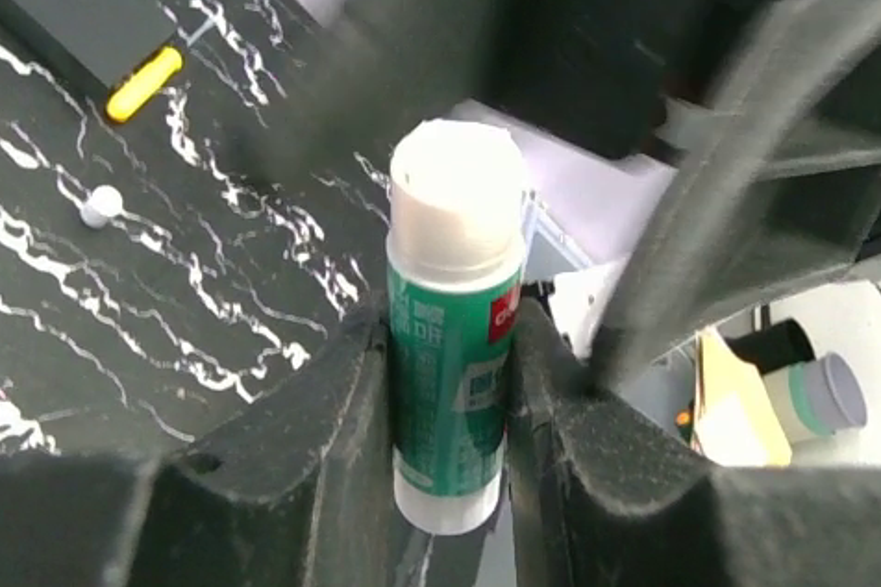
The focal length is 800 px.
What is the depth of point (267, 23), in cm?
75.8
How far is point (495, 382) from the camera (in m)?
0.121
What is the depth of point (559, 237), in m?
0.965
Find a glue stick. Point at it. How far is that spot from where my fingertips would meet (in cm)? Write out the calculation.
Where the fingertips would meet: at (450, 301), depth ≈ 14.9 cm
Glue stick: at (458, 169), depth ≈ 10.1 cm
Forward = object depth - fingertip depth = 10.1 - 14.9 = -4.8 cm
Right of the fingertips ≈ 0.2 cm
Down from the fingertips ≈ -2.2 cm
Distance = √(forward² + right² + down²) = √((-4.8)² + 0.2² + (-2.2)²) = 5.3 cm
